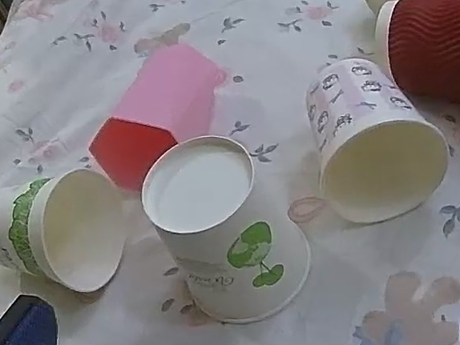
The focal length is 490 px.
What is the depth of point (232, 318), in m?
0.248
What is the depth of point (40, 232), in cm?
24.0
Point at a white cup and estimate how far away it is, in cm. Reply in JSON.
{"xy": [58, 227], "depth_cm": 26.4}
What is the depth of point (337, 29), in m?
0.373
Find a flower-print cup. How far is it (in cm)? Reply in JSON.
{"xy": [236, 246], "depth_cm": 21.0}
